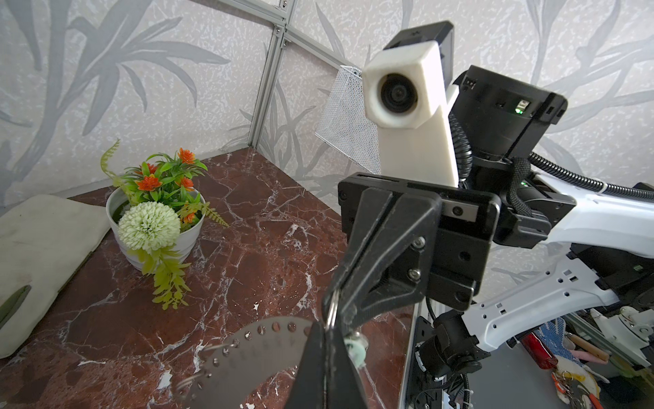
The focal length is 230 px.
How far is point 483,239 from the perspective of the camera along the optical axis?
0.445ft

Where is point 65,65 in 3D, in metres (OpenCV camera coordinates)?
(-0.424, -0.210, 0.374)

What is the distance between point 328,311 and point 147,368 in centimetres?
37.5

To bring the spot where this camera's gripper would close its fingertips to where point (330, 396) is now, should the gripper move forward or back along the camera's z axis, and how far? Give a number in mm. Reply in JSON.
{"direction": "back", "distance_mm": 34}

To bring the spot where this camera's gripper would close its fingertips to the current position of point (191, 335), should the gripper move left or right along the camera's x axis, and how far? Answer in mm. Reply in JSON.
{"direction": "left", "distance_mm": 214}

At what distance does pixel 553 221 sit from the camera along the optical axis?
21.1cm

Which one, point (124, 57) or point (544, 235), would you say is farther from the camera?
point (124, 57)

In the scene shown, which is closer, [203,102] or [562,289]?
[562,289]

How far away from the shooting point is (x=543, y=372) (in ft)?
2.077

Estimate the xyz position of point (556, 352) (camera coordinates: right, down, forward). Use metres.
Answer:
(0.669, 0.405, 0.664)

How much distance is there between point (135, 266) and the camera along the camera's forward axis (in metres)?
0.389

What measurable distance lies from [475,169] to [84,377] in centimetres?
49.7

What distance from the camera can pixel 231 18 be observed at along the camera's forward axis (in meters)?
0.559

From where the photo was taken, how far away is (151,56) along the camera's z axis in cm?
46.7

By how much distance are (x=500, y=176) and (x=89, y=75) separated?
631 millimetres

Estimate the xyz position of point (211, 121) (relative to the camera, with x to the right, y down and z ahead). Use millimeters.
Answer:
(-341, -229, 684)

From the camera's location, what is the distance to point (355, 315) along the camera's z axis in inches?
4.31

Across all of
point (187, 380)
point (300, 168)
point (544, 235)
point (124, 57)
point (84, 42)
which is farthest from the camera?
point (300, 168)

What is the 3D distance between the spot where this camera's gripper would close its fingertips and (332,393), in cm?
3.3

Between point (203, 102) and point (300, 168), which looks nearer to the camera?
point (203, 102)

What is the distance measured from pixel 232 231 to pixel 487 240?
1.695 feet

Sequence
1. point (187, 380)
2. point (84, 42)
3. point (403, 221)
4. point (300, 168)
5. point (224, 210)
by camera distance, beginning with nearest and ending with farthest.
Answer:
point (403, 221) → point (187, 380) → point (84, 42) → point (224, 210) → point (300, 168)

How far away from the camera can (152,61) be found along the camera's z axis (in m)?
0.473

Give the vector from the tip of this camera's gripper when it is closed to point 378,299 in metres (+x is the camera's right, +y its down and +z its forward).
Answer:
(0.030, -0.001, 0.033)

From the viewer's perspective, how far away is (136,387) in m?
0.302

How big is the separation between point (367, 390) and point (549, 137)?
0.648 metres
